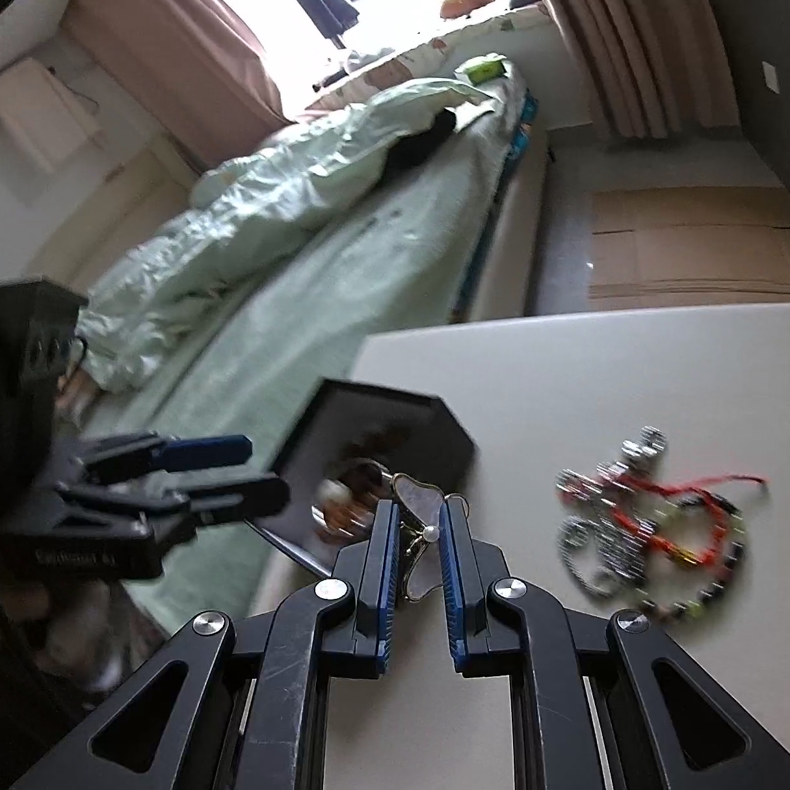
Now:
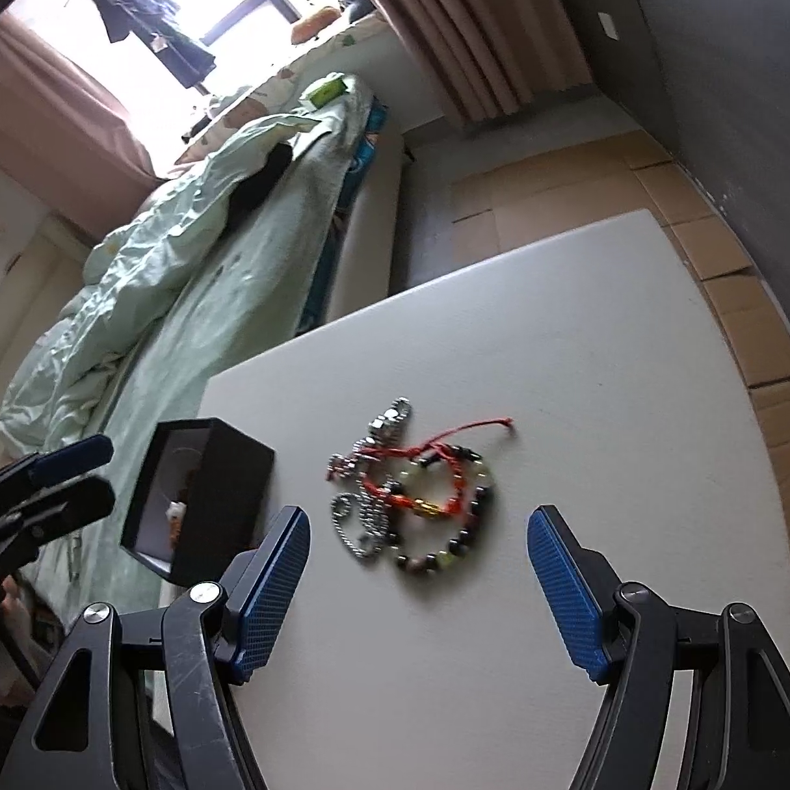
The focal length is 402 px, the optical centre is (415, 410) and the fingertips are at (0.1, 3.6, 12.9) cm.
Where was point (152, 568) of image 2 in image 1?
[291, 556]
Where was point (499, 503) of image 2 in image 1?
[749, 562]
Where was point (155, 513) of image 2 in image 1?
[300, 489]
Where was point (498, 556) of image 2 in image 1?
[745, 617]
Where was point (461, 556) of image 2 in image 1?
[707, 610]
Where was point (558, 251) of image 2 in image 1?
[776, 320]
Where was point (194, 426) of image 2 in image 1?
[389, 397]
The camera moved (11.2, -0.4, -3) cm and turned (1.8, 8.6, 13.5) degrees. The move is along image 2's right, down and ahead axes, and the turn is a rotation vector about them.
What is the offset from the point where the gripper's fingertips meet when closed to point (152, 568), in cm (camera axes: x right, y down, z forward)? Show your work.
Match in image 1: (291, 556)
Lens distortion: too large to triangulate
Estimated depth ≈ 21.3 cm
Right of the camera ≈ -17.8 cm
Down from the camera ≈ 10.6 cm
Offset = (right, down, depth) − fingertips = (-17.8, 10.6, 21.3) − (0.1, 3.6, 12.9) = (-17.9, 7.0, 8.4) cm
Would closing now pinch that exact spot? no
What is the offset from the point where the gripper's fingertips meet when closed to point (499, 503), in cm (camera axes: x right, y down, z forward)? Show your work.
Match in image 1: (749, 562)
Lens distortion: too large to triangulate
Estimated depth ≈ 18.4 cm
Right of the camera ≈ 4.0 cm
Down from the camera ≈ 4.4 cm
Offset = (right, down, depth) − fingertips = (4.0, 4.4, 18.4) − (0.1, 3.6, 12.9) = (3.9, 0.8, 5.5) cm
Would closing now pinch that exact spot? no
